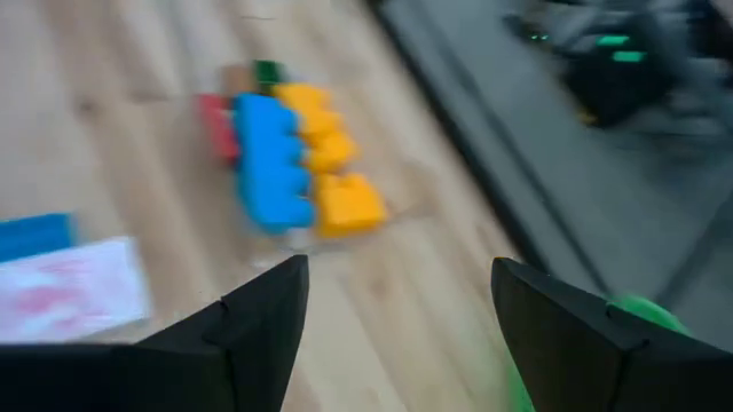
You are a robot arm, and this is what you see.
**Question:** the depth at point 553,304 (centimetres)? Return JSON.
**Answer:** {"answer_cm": 7.6}

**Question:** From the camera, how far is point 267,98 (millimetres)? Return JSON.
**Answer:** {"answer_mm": 351}

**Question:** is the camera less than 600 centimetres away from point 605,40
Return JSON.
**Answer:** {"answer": true}

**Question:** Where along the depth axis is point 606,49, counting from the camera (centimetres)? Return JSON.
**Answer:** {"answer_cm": 243.8}

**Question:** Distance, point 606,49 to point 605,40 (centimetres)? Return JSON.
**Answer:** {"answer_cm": 6.5}

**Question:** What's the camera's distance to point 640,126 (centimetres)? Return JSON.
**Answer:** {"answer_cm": 290.4}

